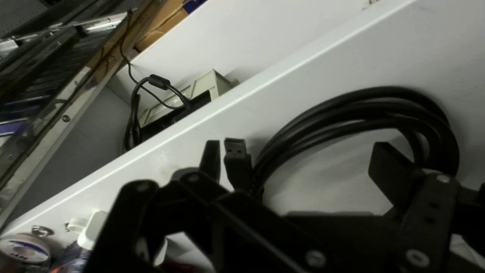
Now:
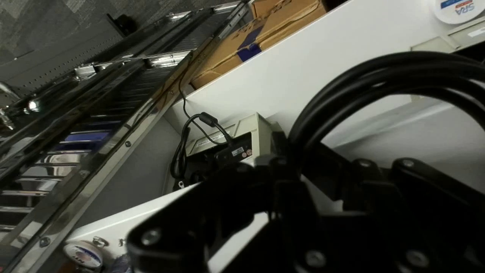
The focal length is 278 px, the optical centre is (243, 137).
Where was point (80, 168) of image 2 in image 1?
[3, 152]
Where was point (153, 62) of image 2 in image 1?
[88, 29]
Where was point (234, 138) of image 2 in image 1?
[192, 99]
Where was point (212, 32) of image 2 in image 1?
out of view
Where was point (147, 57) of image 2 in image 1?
[80, 23]
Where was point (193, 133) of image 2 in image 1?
[145, 101]
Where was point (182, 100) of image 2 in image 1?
[126, 65]
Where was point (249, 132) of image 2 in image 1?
[207, 91]
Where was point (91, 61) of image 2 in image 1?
[11, 35]
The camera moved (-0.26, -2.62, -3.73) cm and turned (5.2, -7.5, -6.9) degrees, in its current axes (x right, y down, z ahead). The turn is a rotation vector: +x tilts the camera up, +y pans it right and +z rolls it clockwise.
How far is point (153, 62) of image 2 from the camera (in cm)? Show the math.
In image 1: (88, 29)
Lens distortion: small
Corrected for the turn = (88, 29) rotated by (-5.2, 7.5, 6.9) degrees = (148, 48)
Parallax in y = 48 − 62 = -14 px
Pixels from centre = 48 − 137 = -89 px
Depth = (focal length × move down − pixels from centre × move ahead) ÷ parallax = (278 × (-2.62) − (-89) × (-3.73)) ÷ (-14) = (-728.36 − 331.97) ÷ (-14) = -1060.33 ÷ (-14) = 75.7 cm
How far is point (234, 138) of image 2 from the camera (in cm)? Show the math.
In image 1: (192, 99)
Lens distortion: small
Corrected for the turn = (192, 99) rotated by (-5.2, 7.5, 6.9) degrees = (232, 121)
Parallax in y = 121 − 138 = -17 px
Pixels from centre = 121 − 137 = -16 px
Depth = (focal length × move down − pixels from centre × move ahead) ÷ parallax = (278 × (-2.62) − (-16) × (-3.73)) ÷ (-17) = (-728.36 − 59.68) ÷ (-17) = -788.04 ÷ (-17) = 46.4 cm
